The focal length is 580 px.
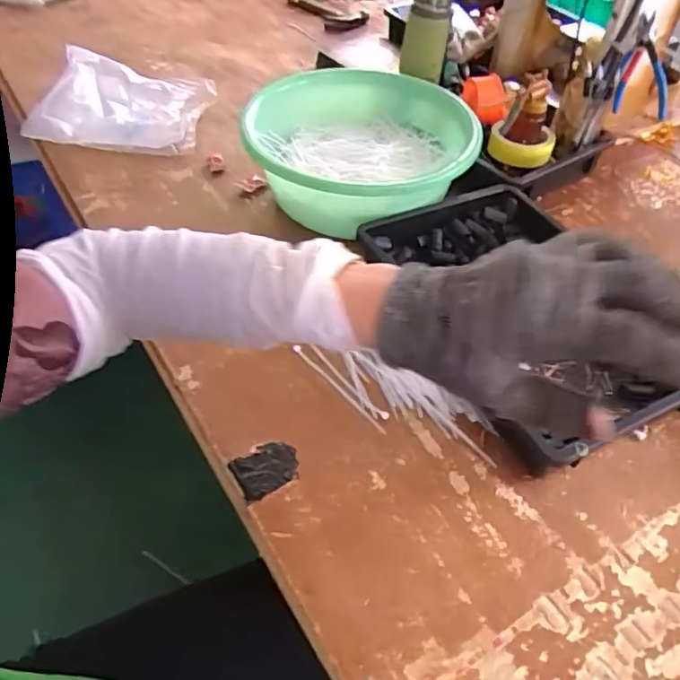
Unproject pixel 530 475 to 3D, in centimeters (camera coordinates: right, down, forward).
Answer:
(18.3, 13.0, 55.1)

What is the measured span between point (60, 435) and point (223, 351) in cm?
67.7

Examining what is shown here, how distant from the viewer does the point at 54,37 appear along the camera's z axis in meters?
1.138

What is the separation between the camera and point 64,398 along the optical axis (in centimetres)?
112.6

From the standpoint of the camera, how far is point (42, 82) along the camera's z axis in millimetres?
1118

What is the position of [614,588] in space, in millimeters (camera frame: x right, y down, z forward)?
(230, 209, 484)

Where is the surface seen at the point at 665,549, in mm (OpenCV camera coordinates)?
(287, 185, 508)

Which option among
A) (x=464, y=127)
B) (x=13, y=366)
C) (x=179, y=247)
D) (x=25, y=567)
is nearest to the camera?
(x=13, y=366)

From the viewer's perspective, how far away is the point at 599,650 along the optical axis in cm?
45.0

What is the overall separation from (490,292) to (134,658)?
46.7 cm

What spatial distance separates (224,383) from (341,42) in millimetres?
884

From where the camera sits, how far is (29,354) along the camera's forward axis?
31.2 centimetres

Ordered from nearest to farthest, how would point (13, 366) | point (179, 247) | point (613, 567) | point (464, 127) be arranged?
point (13, 366) → point (179, 247) → point (613, 567) → point (464, 127)

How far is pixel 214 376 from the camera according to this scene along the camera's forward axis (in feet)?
2.027

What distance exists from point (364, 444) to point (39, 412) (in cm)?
82.8

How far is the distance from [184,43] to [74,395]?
75.4cm

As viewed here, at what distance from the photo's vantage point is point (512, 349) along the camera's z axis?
0.265 meters

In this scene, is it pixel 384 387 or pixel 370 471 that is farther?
pixel 384 387

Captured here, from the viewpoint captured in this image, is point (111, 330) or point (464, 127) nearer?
point (111, 330)

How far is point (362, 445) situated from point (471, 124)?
1.559ft

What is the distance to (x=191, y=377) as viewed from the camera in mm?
609

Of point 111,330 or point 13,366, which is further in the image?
point 111,330

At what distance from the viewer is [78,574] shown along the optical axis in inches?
44.18
